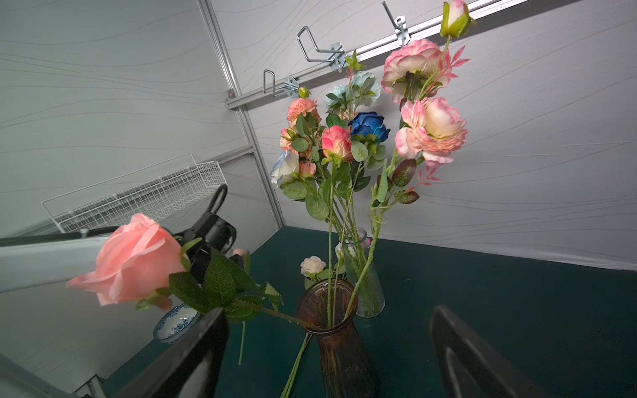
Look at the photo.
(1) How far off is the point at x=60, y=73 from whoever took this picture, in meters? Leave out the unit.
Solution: 0.597
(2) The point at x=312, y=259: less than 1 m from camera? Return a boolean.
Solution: True
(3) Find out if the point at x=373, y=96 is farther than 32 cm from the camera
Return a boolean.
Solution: True
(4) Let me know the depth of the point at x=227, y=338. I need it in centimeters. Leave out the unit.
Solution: 9.7
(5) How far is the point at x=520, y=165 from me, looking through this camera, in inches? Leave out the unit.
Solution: 21.2
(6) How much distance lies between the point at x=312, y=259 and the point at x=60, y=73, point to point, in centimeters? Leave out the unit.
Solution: 85.2
